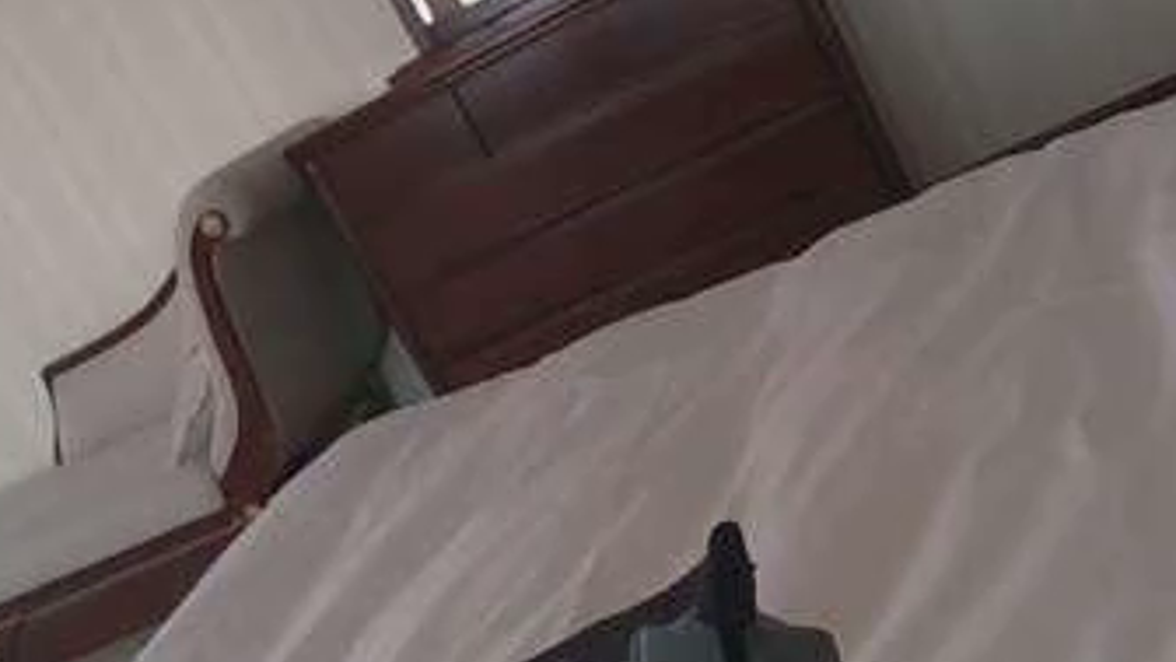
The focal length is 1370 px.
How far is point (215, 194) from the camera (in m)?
2.739
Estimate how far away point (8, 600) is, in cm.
309.1
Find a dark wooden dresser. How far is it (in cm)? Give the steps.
Position in the image: (656, 131)
Opposite edges: (372, 275), (838, 33)
Size in the image = √((838 - 372)² + (275 - 33)²) = 525 px
Physical size ≈ 112.5 cm
Depth = focal length · physical size / size in the image = 1370 · 112.5 / 525 = 293.6 cm
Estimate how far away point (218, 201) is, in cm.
272.8
